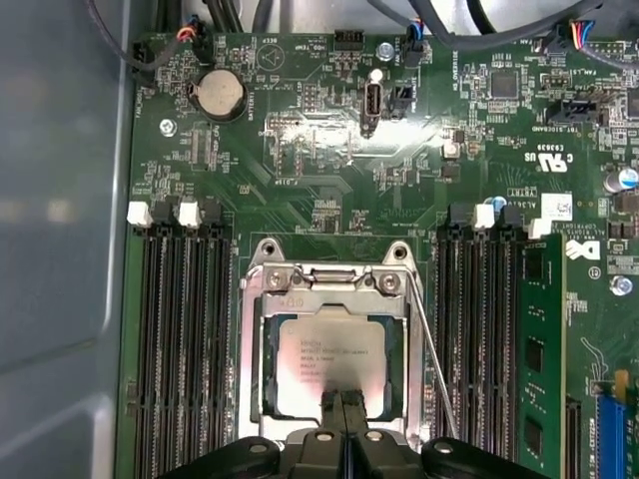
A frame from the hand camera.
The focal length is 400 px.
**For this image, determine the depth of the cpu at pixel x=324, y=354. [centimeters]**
15.9 cm

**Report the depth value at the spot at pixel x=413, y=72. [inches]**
6.8 in

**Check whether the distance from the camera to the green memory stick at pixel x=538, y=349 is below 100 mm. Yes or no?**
no

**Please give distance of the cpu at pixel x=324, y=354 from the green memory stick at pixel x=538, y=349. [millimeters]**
80 mm

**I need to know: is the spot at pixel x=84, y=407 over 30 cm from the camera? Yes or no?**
no

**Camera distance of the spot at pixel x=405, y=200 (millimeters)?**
169 mm

